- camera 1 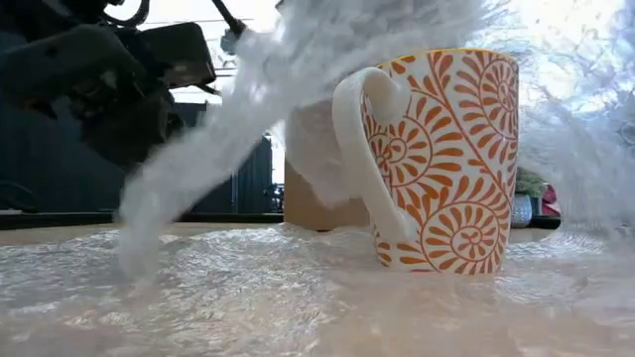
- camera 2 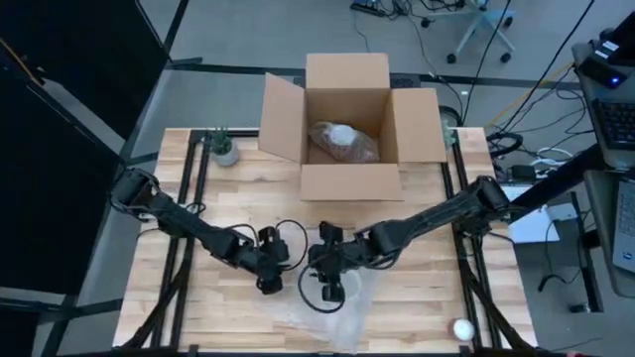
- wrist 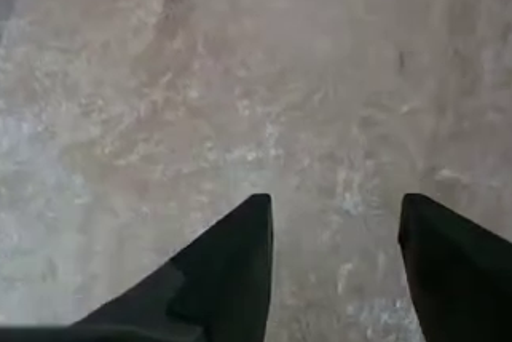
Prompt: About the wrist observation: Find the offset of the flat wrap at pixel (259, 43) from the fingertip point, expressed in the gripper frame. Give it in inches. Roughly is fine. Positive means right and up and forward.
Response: (-1, 1, 2)

